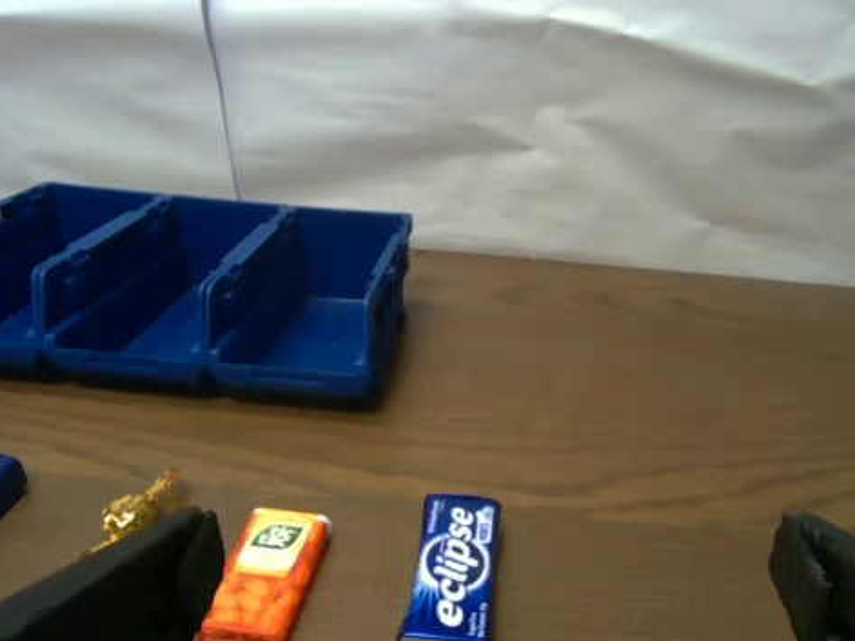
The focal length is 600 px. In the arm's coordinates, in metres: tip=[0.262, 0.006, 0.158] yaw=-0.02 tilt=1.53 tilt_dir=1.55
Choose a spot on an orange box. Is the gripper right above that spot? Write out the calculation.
Orange box: at (271, 571)
Where the gripper would land: below the picture
Error right in the picture: about -0.093 m
Error up in the picture: about 0.097 m
Picture right, in the arm's axes = (cos(yaw), sin(yaw)) = (cos(-0.02), sin(-0.02)) = (1.000, -0.020)
Picture up, in the arm's axes = (-sin(yaw), cos(yaw)) = (0.020, 1.000)
Move = error right * picture right + error up * picture up = -0.093 * (1.000, -0.020) + 0.097 * (0.020, 1.000) = (-0.091, 0.099) m
New position = tip + move = (0.262, 0.006) + (-0.091, 0.099) = (0.171, 0.105) m
Distance to move = sqrt((-0.091)^2 + 0.099^2) = 0.134 m
Lined up (within 0.02 m)? 0.134 >= 0.02, so no
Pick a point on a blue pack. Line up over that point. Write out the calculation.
Blue pack: at (447, 616)
Where the gripper would land: below the picture
Error right in the picture: about -0.014 m
Error up in the picture: about 0.080 m
Picture right, in the arm's axes = (cos(yaw), sin(yaw)) = (cos(-0.02), sin(-0.02)) = (1.000, -0.020)
Picture up, in the arm's axes = (-sin(yaw), cos(yaw)) = (0.020, 1.000)
Move = error right * picture right + error up * picture up = -0.014 * (1.000, -0.020) + 0.080 * (0.020, 1.000) = (-0.012, 0.080) m
New position = tip + move = (0.262, 0.006) + (-0.012, 0.080) = (0.250, 0.086) m
Distance to move = sqrt((-0.012)^2 + 0.080^2) = 0.081 m
Already lined up (within 0.02 m)? 0.081 >= 0.02, so no
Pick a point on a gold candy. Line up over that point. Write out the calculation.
Gold candy: at (133, 511)
Where the gripper would land: below the picture
Error right in the picture: about -0.170 m
Error up in the picture: about 0.126 m
Picture right, in the arm's axes = (cos(yaw), sin(yaw)) = (cos(-0.02), sin(-0.02)) = (1.000, -0.020)
Picture up, in the arm's axes = (-sin(yaw), cos(yaw)) = (0.020, 1.000)
Move = error right * picture right + error up * picture up = -0.170 * (1.000, -0.020) + 0.126 * (0.020, 1.000) = (-0.167, 0.129) m
New position = tip + move = (0.262, 0.006) + (-0.167, 0.129) = (0.095, 0.135) m
Distance to move = sqrt((-0.167)^2 + 0.129^2) = 0.211 m
Already lined up (within 0.02 m)? 0.211 >= 0.02, so no
